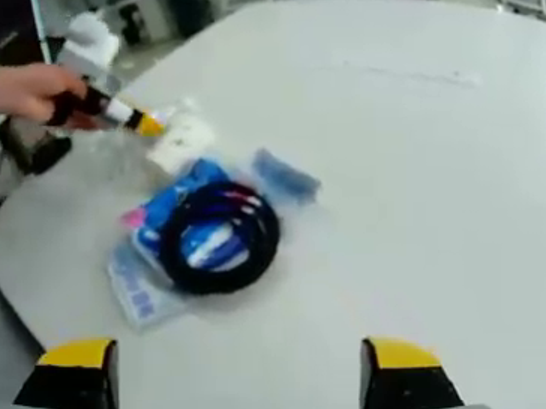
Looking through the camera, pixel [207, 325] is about 240 mm away.
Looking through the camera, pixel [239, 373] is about 209 mm away.
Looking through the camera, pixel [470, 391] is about 162 mm away.
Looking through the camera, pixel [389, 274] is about 242 mm away.
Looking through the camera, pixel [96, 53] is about 304 mm away.
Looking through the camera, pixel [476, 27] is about 575 mm away.
